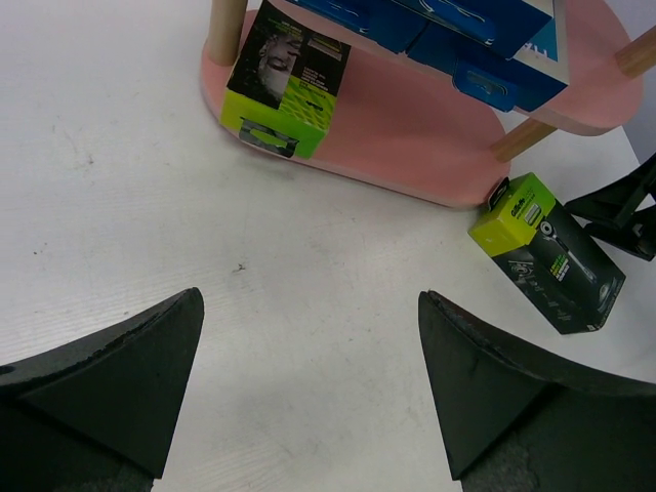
**Question:** From the middle of the image, which direction, right or left, should a sideways sweep go so that it reaches the border having never met the black-and-lime pack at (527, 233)?
**Answer:** Left.

**Question:** To approach the black-and-lime pack, should a gripper at the image's centre head right or left in the picture?
**Answer:** Right.

